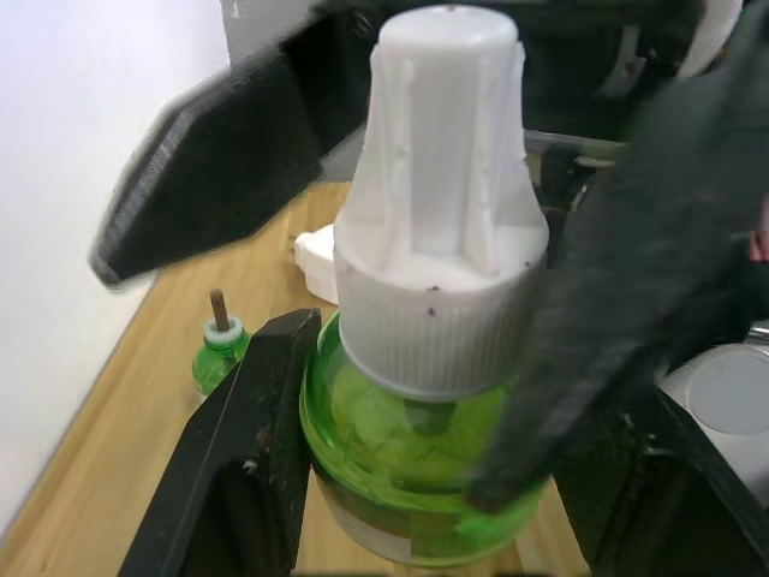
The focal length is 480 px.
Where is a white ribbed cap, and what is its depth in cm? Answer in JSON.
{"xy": [441, 228], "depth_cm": 5.5}
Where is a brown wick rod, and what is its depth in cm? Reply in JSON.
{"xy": [218, 299], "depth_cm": 26.0}
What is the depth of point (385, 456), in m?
0.065
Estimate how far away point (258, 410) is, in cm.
6.3
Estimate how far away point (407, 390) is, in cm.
6.1
